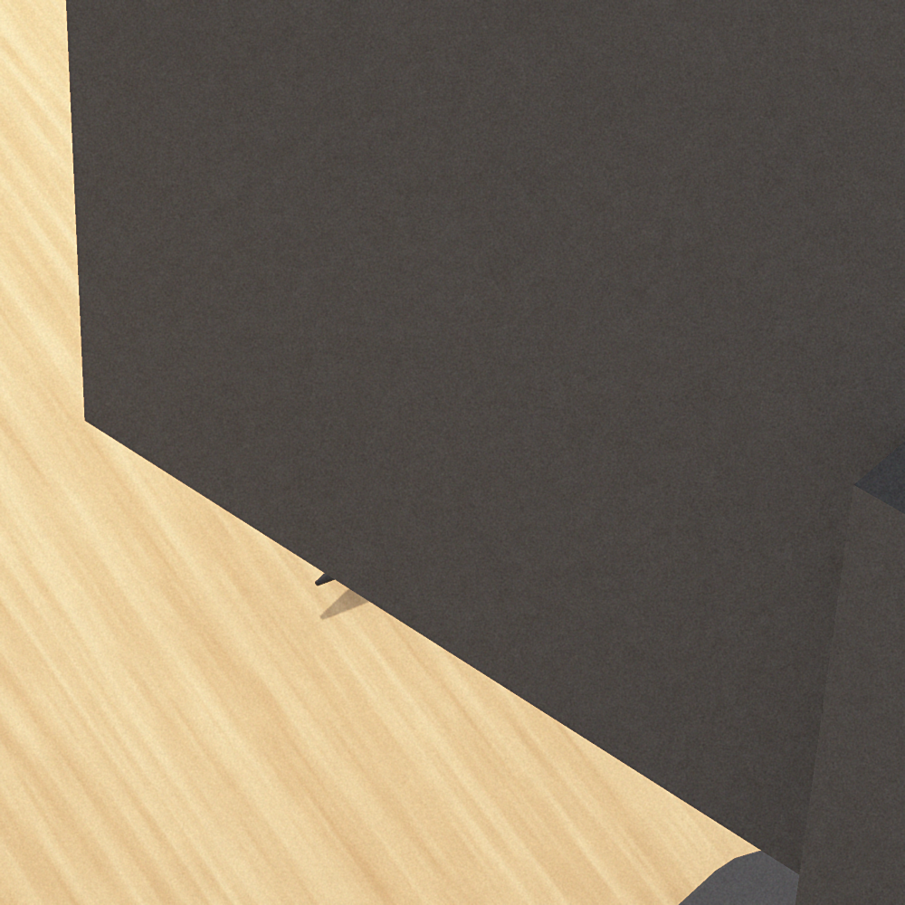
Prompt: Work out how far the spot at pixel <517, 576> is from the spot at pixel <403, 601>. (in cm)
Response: It comes to 5.3 centimeters.

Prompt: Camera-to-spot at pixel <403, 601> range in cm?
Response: It's about 107.1 centimeters away.

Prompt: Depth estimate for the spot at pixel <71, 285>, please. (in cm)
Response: Its depth is about 135.0 centimeters.

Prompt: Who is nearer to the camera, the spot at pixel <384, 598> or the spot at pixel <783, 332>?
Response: The spot at pixel <783, 332>.

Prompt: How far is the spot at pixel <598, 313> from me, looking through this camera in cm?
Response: The spot at pixel <598, 313> sits about 94.9 centimeters away.

